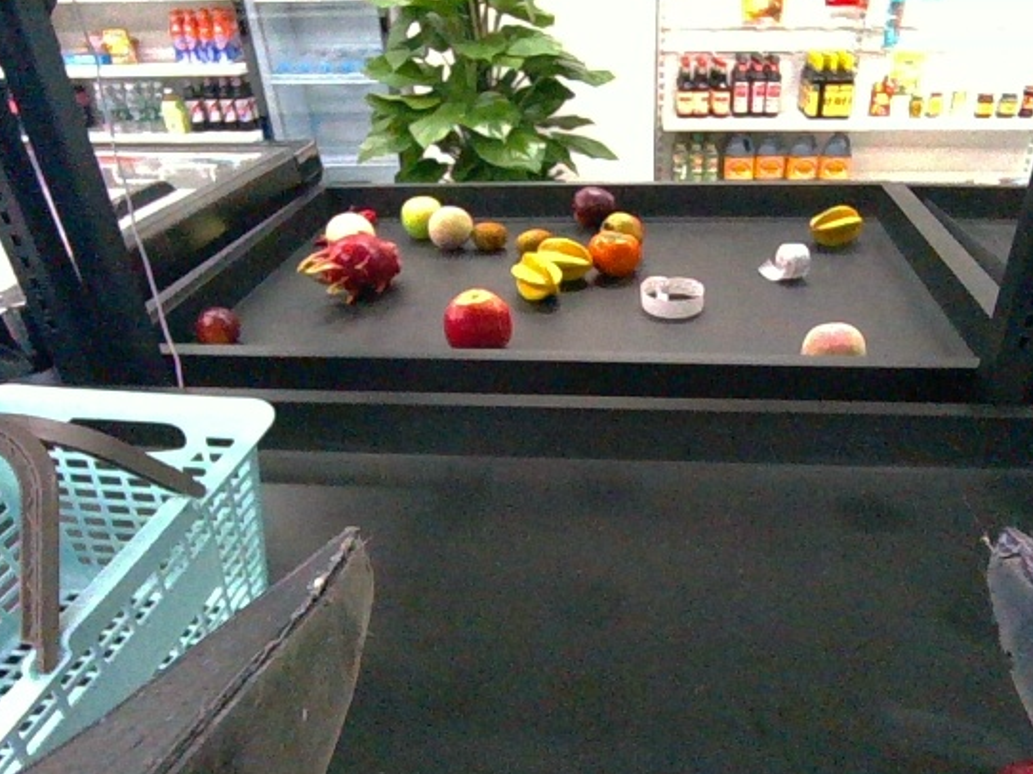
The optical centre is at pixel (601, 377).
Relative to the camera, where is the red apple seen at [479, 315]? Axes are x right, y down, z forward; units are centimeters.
(-16.5, -8.3, 102.3)
